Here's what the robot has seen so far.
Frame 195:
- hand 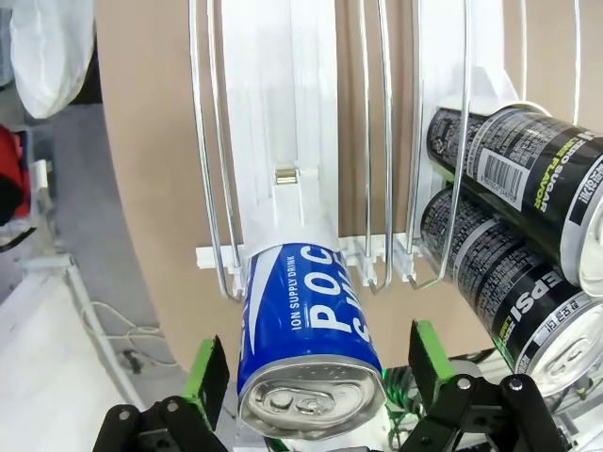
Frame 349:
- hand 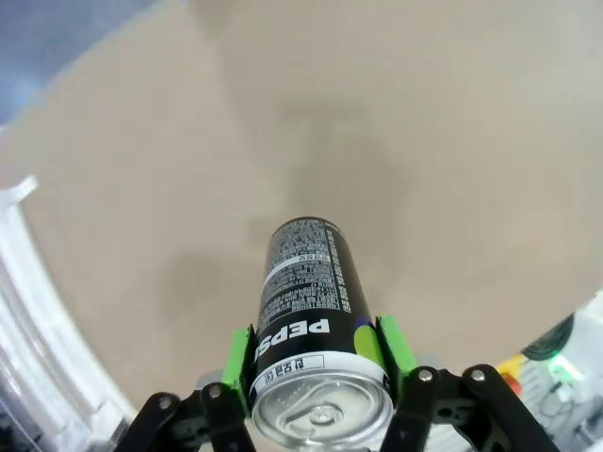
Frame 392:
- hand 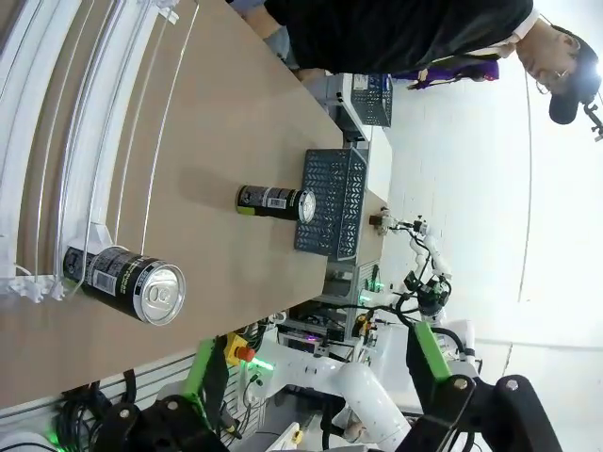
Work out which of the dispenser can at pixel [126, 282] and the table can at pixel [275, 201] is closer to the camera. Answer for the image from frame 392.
It's the dispenser can.
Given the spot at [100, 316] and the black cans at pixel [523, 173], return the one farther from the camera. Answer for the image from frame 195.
I think the spot at [100, 316].
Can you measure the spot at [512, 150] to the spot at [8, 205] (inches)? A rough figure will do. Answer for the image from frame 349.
Approximately 25 inches.
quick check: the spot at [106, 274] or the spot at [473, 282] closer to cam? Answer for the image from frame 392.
That's the spot at [106, 274].
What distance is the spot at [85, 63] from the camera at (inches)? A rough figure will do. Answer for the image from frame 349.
I'd say 12 inches.
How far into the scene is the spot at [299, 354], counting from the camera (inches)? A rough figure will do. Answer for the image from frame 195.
It's roughly 4 inches from the lens.
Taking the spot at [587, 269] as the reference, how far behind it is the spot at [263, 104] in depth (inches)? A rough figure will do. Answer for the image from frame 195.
4 inches, approximately.
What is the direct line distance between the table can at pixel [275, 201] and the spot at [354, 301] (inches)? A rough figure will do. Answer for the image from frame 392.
It comes to 85 inches.
